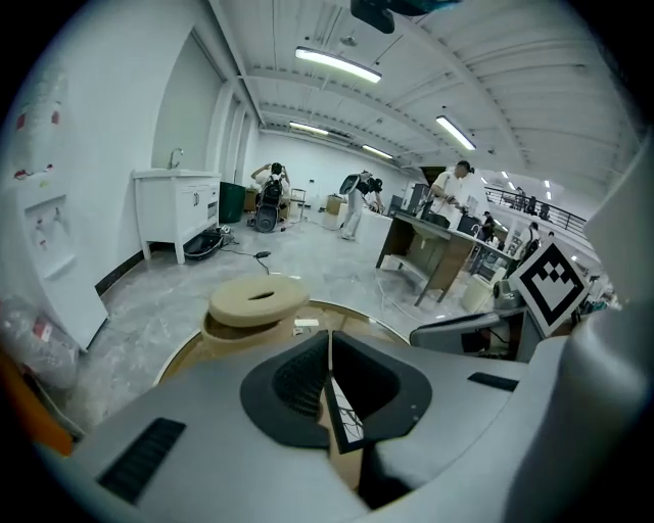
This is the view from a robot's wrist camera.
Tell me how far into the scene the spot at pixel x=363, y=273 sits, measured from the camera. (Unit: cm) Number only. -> 181.7
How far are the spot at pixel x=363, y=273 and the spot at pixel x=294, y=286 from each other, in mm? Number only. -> 1536
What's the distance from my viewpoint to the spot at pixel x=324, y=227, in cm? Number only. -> 352.5
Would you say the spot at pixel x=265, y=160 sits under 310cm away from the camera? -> no
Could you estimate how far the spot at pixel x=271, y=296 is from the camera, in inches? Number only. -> 11.7
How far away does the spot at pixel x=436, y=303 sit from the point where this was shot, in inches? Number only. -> 60.5
